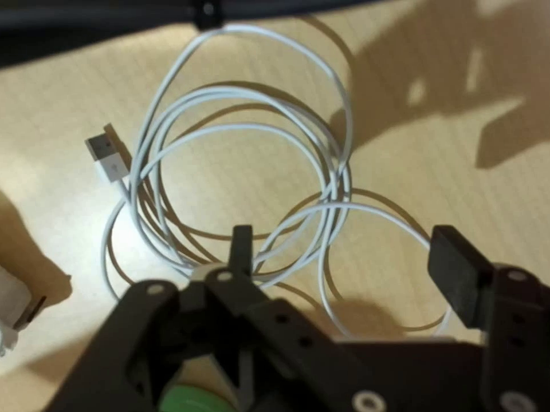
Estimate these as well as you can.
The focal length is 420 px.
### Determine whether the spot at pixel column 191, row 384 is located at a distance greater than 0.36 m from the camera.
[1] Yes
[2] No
2

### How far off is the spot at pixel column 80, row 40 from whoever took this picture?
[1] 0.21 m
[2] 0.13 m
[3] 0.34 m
1

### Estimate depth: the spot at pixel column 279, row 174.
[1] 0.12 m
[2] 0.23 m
2

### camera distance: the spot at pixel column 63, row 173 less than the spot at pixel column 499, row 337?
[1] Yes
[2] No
2

